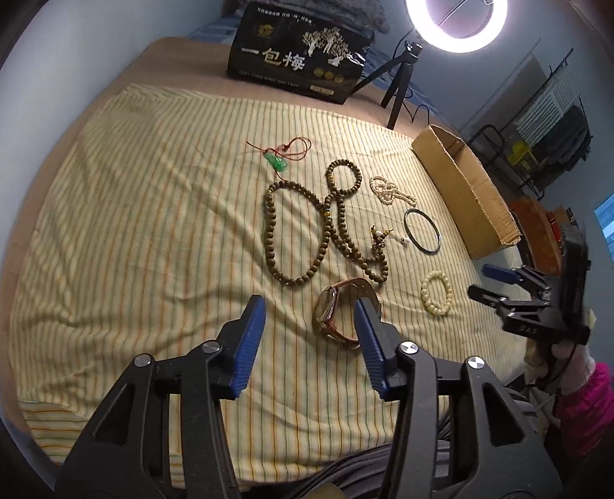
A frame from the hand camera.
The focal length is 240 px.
The distance from the camera to the spot at (138,163) is eight inches.
The distance from the camera to the spot at (202,103) is ten inches.
The distance from the camera to the spot at (449,109) is sixty-four inches.
The distance from the camera to the spot at (177,270) is seven inches.
The distance from the camera to the spot at (456,356) is nine inches.
The distance from the camera to the spot at (464,276) is twelve inches.
The photo places the spot at (316,197) at a depth of ten inches.
